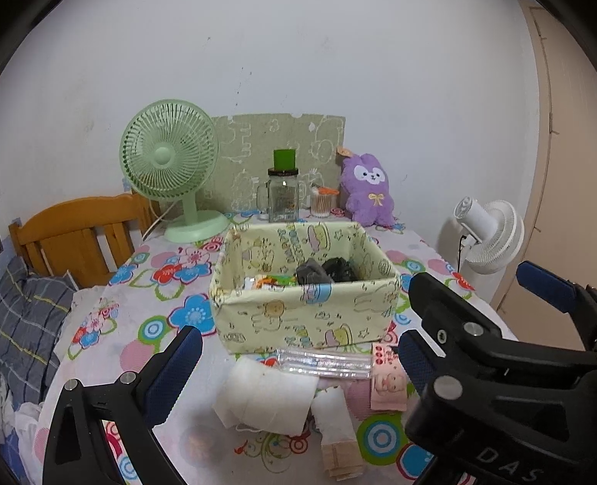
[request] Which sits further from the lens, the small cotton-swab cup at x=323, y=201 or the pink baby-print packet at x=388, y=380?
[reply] The small cotton-swab cup is further away.
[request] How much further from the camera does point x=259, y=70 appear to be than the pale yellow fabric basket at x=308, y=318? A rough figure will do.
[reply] Roughly 11in farther from the camera.
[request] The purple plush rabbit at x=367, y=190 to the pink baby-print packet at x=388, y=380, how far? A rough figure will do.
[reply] ~19in
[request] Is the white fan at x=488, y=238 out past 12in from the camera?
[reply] Yes
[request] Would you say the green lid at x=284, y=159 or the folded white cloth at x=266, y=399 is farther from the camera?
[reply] I think the green lid.
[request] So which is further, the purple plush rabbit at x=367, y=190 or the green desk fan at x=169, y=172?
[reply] The purple plush rabbit is further.
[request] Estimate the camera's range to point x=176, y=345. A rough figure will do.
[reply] 3in from the camera.
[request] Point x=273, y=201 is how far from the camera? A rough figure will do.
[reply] 21in or so.
